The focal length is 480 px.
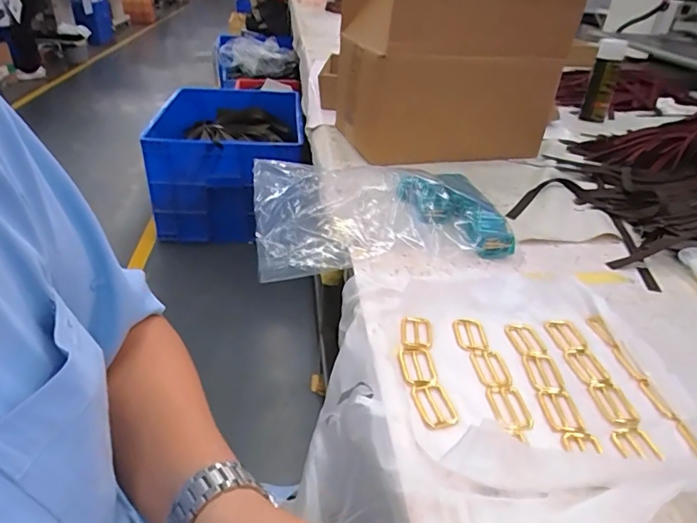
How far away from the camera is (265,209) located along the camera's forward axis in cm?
68.4

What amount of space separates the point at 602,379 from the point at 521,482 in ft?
0.578

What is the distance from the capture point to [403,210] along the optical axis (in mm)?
704

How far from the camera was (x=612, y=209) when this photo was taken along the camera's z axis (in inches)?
31.24

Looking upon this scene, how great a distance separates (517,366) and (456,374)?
65 millimetres

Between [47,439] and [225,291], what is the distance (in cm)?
191.0

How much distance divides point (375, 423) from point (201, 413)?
148mm

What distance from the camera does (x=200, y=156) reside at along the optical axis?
1.986 meters

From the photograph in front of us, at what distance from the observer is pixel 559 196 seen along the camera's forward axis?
32.09 inches

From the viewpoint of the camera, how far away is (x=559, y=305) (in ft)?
1.785

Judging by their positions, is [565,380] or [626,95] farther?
[626,95]

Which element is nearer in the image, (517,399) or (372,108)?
(517,399)

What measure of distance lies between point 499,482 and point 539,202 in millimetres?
574

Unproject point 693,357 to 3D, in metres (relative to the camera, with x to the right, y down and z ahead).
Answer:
(0.347, 0.097, 0.485)

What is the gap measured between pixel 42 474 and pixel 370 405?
263 millimetres

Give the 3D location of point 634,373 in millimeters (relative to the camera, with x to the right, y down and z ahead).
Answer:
(275, 108, 464)

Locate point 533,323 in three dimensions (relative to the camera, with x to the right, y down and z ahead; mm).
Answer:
(199, 67, 517)

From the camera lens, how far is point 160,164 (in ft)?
6.577

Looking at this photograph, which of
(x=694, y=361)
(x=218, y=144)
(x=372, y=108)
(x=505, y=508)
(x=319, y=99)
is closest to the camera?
(x=505, y=508)

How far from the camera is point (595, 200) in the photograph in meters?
0.810

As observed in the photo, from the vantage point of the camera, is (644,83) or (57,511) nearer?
(57,511)

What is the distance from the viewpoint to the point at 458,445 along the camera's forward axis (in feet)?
1.093

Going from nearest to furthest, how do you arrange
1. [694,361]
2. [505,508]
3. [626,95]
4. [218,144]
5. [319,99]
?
[505,508], [694,361], [319,99], [626,95], [218,144]
